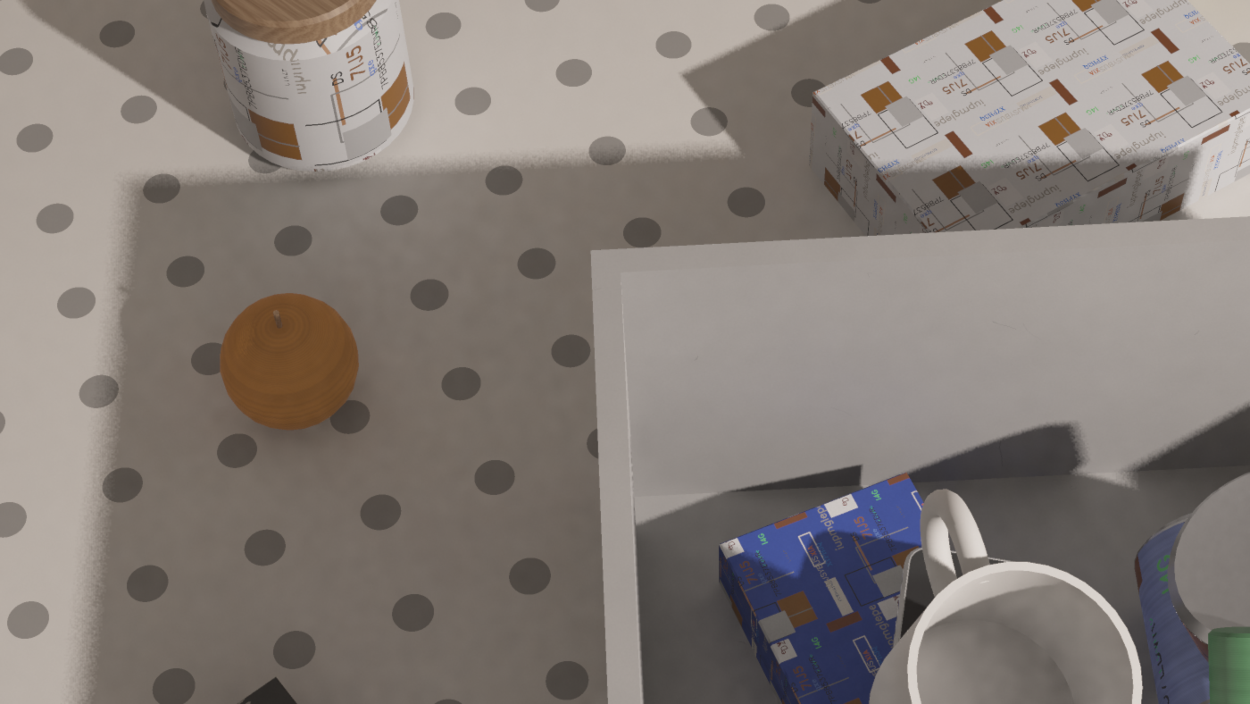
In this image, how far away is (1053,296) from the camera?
910 mm

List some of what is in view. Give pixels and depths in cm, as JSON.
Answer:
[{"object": "mug", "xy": [1004, 630], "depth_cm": 87.3}]

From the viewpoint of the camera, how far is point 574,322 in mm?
1080

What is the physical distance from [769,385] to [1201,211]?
0.882 ft

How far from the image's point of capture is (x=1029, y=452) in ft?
3.303

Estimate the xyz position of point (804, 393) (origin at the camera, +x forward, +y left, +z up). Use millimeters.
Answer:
(961, -73, -17)

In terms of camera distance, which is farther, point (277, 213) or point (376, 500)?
point (277, 213)

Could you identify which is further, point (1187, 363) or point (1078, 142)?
point (1078, 142)

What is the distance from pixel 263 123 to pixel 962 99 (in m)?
0.323

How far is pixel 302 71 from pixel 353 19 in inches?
1.31

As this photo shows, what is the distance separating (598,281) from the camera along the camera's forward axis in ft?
2.900

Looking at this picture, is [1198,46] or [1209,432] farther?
[1198,46]

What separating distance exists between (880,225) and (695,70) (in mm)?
141

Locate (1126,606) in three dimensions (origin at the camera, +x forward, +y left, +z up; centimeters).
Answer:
(98.8, -20.9, -10.6)

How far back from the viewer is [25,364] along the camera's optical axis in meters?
1.078

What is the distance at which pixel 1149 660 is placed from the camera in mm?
974

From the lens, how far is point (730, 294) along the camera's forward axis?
90.1 cm

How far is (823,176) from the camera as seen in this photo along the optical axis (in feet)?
3.654
